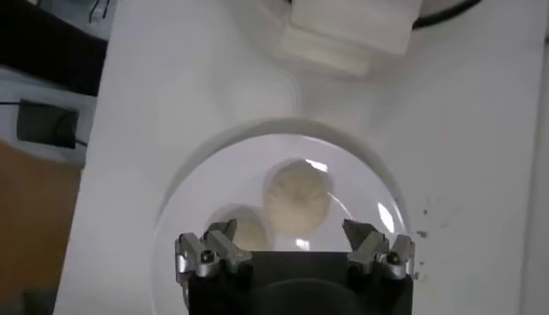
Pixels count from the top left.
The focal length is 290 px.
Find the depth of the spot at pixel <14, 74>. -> The distance from the camera to the spot at pixel <14, 74> is 814 millimeters.
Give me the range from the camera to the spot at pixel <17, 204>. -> The camera's distance to the spot at pixel <17, 204> comes out to 1021 millimeters.
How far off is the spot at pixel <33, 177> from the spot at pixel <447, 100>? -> From the spot at pixel <447, 100> to the spot at pixel <33, 177> it is 1300 millimeters.
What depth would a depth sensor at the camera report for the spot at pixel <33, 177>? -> Relative to the camera, the spot at pixel <33, 177> sits at a depth of 1027 millimeters.
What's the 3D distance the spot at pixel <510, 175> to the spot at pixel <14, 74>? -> The 3D distance between the spot at pixel <510, 175> and the spot at pixel <14, 74> comes to 1200 millimeters.
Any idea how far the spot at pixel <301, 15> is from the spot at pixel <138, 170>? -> The spot at pixel <138, 170> lies at a distance from the spot at pixel <301, 15> of about 269 millimeters.
